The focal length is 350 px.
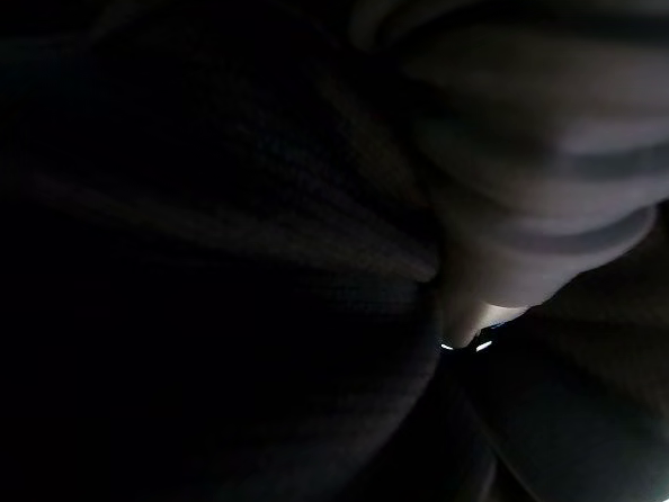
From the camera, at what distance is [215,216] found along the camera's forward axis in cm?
5.1

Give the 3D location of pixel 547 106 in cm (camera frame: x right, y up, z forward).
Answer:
(3.1, 2.1, 5.2)

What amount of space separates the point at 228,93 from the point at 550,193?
0.175 ft

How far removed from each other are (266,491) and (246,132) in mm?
50

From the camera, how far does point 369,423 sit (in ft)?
0.182

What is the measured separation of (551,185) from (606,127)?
0.033ft

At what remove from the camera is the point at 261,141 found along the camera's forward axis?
0.179 feet

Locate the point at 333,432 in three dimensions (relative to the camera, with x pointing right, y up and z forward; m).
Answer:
(0.000, -0.027, 0.051)

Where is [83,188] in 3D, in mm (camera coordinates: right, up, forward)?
(-33, 8, 47)

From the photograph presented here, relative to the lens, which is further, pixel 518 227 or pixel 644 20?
pixel 518 227

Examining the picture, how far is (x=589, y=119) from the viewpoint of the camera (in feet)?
0.169

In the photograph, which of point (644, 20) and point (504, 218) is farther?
point (504, 218)

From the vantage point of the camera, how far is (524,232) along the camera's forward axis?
0.065 m

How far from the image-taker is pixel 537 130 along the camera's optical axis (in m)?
0.055

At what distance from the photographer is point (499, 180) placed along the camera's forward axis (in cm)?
6.2

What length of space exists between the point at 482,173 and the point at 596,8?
25 millimetres

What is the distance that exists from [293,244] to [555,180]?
4.3 cm

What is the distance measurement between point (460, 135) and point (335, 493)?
0.201 ft

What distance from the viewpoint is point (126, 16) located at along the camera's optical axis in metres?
0.060

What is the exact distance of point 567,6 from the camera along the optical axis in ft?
0.153
